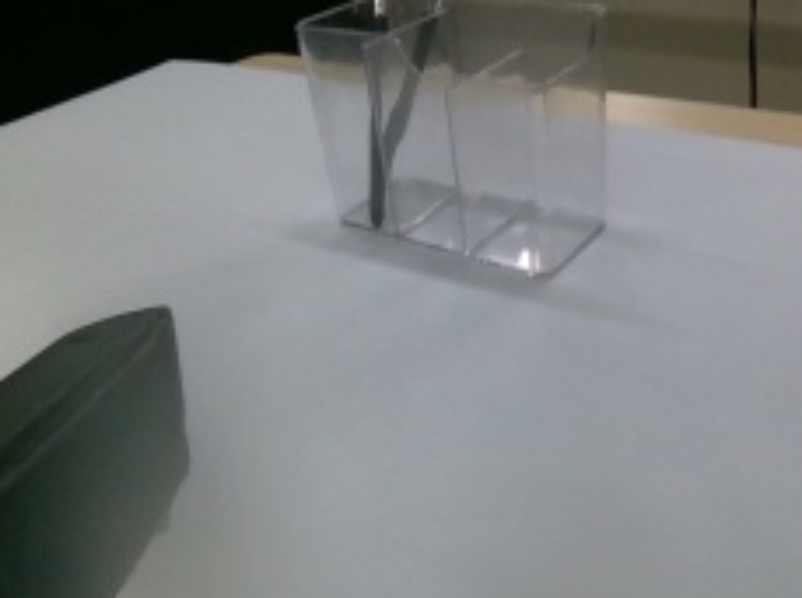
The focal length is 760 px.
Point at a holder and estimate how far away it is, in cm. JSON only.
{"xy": [464, 131], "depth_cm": 30.6}
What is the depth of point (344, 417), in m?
0.265
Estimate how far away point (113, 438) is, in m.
0.074
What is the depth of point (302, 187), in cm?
43.1
